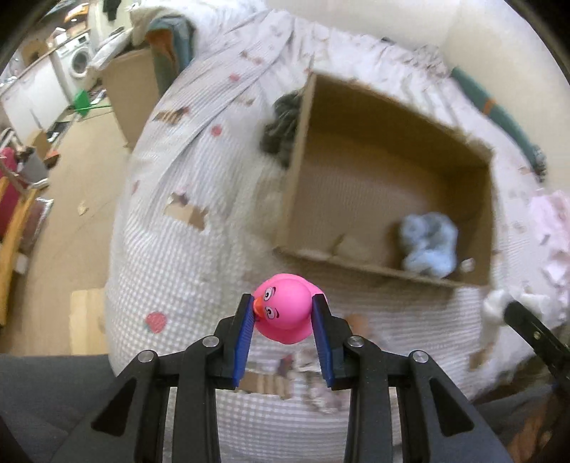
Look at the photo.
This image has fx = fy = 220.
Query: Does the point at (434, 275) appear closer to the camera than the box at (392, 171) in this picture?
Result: Yes.
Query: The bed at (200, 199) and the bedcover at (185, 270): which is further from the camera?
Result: bed
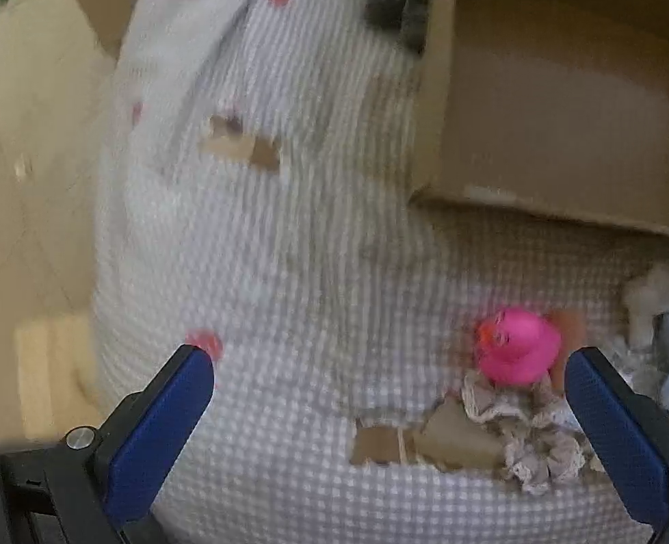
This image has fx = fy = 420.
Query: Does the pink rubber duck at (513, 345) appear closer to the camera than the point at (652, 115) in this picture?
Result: Yes.
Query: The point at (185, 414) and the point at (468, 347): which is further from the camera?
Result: point at (468, 347)
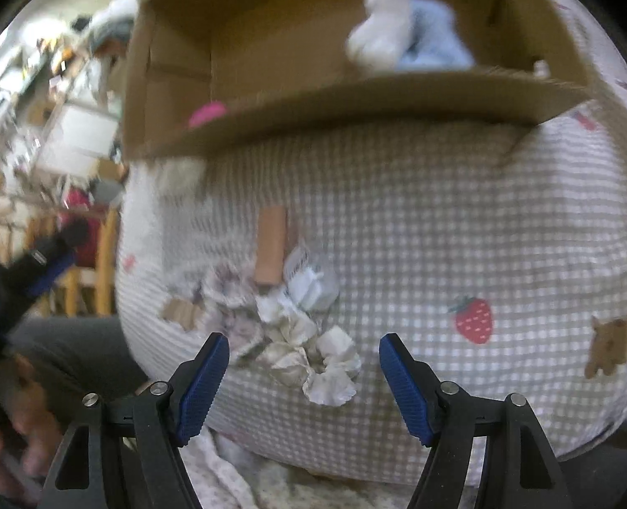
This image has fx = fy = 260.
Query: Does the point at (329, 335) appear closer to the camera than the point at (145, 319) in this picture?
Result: Yes.
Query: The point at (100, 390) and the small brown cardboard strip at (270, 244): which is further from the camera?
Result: point at (100, 390)
